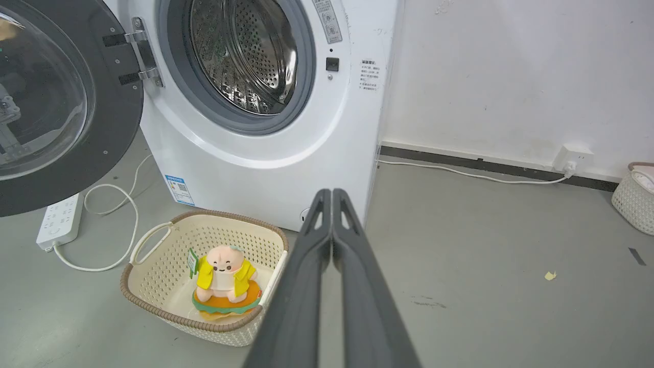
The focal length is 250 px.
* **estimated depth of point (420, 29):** 31.4 in
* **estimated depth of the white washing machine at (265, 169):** 23.7 in
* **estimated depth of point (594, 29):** 26.1 in
